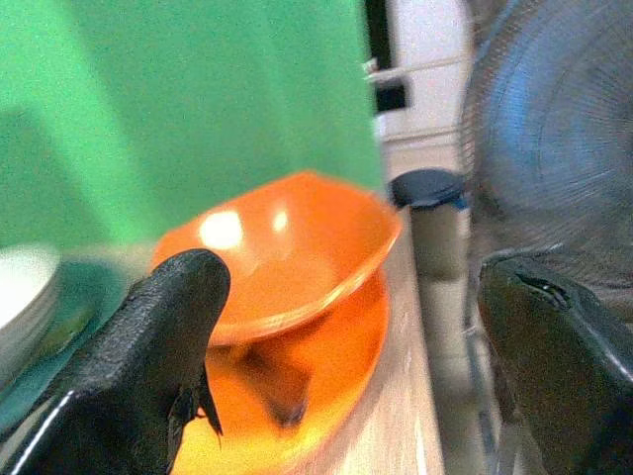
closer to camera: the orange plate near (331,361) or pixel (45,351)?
the orange plate near (331,361)
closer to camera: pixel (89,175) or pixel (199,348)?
pixel (199,348)
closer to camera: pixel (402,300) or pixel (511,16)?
pixel (402,300)
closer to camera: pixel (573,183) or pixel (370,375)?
pixel (370,375)
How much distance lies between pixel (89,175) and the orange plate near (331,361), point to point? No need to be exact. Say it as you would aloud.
thirty-three centimetres
